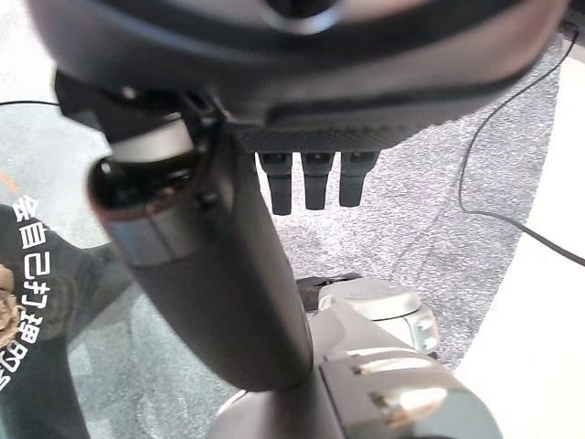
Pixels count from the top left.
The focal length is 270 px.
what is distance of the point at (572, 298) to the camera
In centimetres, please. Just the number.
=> 60.4
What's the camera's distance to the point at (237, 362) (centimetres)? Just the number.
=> 7.9
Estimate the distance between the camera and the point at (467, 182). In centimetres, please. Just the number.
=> 64.9
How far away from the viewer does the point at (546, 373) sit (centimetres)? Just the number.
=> 58.8
